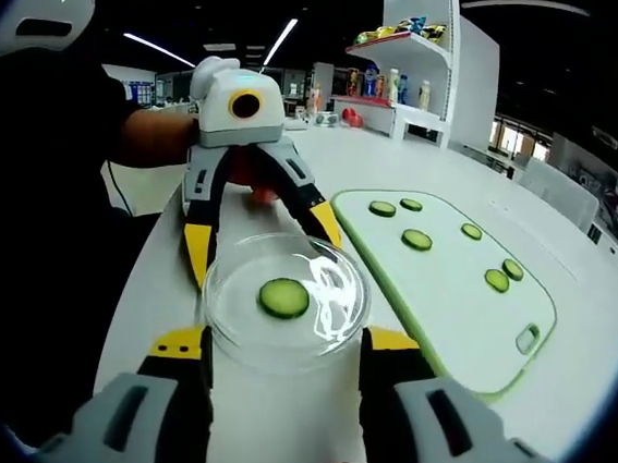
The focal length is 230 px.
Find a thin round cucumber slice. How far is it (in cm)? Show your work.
Position in the image: (282, 299)
Edges: (258, 298), (309, 298)
Apparent span = 309 - 258 = 51 px
Real span ≈ 3.2 cm
Distance from the camera = focal length × real span / apparent span = 230 × 3.2 / 51 = 14.4 cm
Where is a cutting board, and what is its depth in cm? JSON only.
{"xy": [469, 327], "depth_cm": 11.3}
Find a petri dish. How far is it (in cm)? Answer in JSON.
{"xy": [270, 343], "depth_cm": 11.5}
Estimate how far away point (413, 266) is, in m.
0.173
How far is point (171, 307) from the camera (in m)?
0.131
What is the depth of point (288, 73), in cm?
576.3
